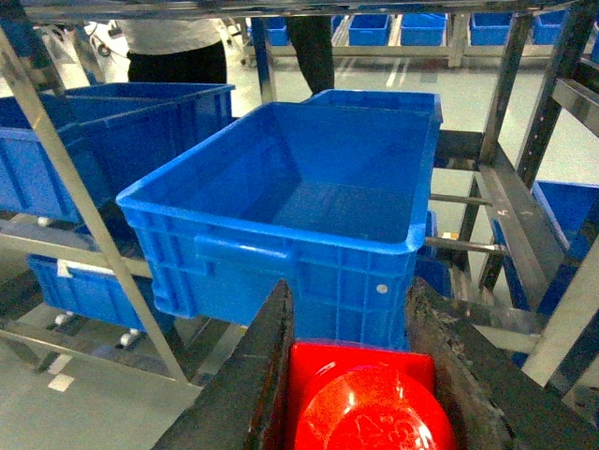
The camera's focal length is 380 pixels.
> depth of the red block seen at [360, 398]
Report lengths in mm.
66 millimeters
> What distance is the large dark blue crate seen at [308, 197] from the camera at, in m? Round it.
0.74 meters
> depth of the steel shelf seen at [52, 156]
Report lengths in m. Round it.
0.50 meters
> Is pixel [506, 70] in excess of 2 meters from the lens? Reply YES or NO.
NO
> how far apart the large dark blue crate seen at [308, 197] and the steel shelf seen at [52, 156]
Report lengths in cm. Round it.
42 centimeters
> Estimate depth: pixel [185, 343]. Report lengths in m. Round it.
0.89 meters
